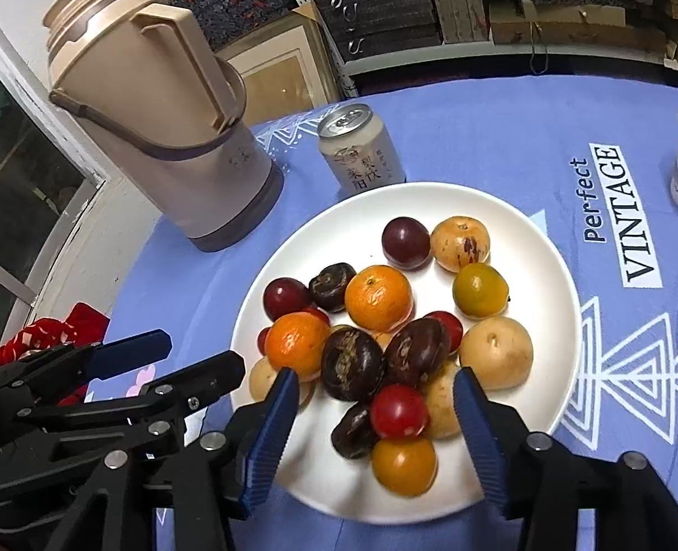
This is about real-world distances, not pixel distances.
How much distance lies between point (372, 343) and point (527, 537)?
0.148 metres

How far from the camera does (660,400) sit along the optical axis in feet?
0.444

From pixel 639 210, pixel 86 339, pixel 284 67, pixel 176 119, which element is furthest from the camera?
pixel 284 67

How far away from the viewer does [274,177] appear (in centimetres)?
42.0

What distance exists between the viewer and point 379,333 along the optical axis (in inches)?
9.08

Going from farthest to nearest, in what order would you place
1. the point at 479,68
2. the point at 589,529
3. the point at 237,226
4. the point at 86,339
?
1. the point at 479,68
2. the point at 86,339
3. the point at 237,226
4. the point at 589,529

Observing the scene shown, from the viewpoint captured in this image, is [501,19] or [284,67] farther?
[284,67]

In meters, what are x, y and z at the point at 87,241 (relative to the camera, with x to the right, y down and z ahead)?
(-0.953, -0.138, 1.034)

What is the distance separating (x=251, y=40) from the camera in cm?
104.8

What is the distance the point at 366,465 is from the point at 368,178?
0.238m

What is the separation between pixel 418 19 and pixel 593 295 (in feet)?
3.725

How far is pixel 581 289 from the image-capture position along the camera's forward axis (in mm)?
203

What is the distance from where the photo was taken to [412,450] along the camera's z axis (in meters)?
0.163

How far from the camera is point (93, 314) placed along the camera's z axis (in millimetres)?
808

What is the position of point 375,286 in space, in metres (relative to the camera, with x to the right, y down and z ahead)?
(0.024, 0.008, 0.226)

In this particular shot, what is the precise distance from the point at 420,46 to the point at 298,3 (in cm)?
47.6

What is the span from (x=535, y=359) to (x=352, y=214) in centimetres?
19.4

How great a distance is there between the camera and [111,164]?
1.082 meters

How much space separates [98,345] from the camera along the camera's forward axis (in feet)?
0.510

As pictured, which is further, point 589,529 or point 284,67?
point 284,67

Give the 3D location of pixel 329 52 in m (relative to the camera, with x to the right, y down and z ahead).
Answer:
(-0.055, -0.821, 1.073)

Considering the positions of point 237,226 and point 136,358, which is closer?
point 136,358

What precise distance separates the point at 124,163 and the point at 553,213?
16.81 inches
